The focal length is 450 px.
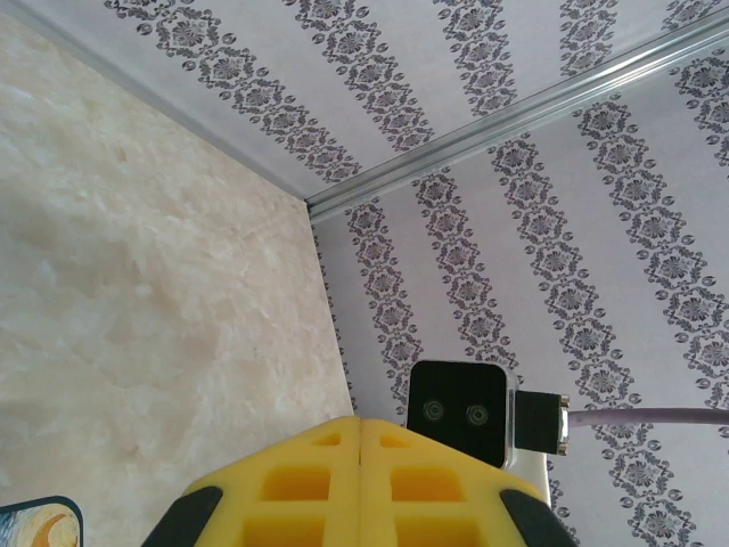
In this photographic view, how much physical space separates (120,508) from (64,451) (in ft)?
0.181

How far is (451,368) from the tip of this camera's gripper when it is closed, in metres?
0.103

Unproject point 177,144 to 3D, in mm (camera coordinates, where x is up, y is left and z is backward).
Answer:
(146, 198, -491)

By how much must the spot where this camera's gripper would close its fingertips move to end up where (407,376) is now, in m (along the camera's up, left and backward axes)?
(-0.125, -0.080, -0.625)

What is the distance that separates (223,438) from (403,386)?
0.370 meters

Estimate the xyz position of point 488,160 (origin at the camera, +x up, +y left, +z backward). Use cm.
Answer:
(19.1, -21.4, -73.1)

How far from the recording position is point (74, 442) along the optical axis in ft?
0.933

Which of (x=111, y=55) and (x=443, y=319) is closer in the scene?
(x=111, y=55)

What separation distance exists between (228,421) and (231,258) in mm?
184

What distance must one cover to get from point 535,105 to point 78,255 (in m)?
0.658

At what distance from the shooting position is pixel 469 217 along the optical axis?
0.726 m

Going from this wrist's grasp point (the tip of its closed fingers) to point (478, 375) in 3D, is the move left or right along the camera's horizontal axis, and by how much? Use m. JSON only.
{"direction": "right", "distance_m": 0.049}

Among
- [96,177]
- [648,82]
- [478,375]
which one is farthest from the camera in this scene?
[648,82]

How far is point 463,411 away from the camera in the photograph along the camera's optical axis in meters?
0.182

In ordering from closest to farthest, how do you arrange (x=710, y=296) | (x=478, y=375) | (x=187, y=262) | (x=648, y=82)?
(x=478, y=375)
(x=187, y=262)
(x=710, y=296)
(x=648, y=82)

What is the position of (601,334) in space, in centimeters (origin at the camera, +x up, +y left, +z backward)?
(-7.9, -34.0, -61.8)

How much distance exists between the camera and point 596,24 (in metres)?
0.582

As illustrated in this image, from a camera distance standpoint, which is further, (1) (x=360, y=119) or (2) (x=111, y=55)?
(1) (x=360, y=119)

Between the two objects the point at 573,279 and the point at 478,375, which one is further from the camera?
the point at 573,279

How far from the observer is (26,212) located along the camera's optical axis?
307 mm

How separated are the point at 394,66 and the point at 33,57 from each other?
387 mm

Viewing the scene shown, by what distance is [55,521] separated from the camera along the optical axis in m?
0.192

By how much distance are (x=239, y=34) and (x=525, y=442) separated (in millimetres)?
476

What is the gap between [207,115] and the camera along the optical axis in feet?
1.851

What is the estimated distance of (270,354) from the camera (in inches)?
20.34

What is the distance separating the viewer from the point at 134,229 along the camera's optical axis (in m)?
0.392

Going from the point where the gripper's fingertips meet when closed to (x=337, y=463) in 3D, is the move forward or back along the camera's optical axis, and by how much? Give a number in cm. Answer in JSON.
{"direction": "back", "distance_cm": 2.3}
